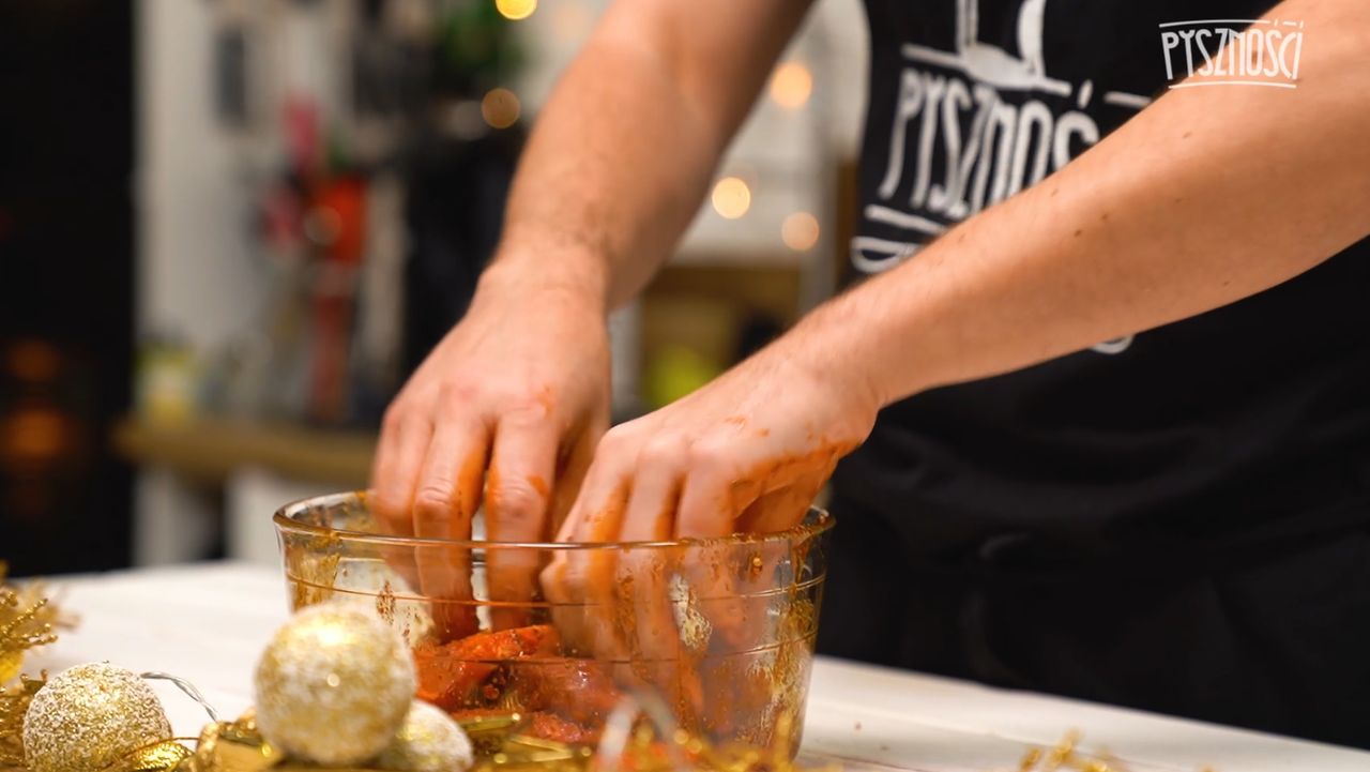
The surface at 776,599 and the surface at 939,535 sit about 0.36 metres from each other.
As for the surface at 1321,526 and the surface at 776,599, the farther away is the surface at 1321,526.
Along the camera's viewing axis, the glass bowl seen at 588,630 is 0.83 metres out.
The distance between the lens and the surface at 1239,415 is 1.13 metres.
